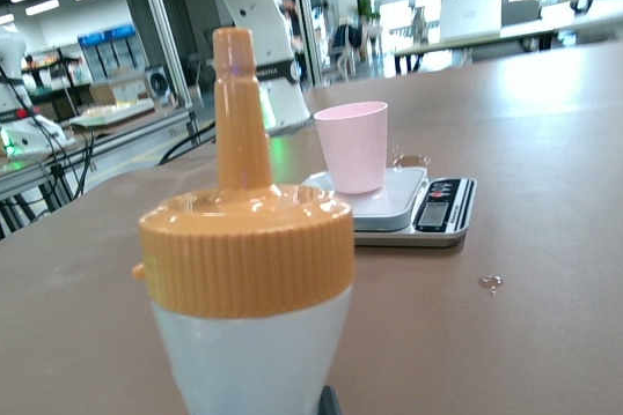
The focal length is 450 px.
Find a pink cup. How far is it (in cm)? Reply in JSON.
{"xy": [352, 130], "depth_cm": 43.0}
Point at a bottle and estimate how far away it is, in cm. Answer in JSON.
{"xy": [247, 268], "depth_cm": 9.4}
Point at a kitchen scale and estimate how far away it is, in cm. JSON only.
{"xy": [419, 212], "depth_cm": 44.3}
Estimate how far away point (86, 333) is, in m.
0.400
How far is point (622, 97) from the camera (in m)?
0.759
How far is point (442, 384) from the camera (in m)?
0.270
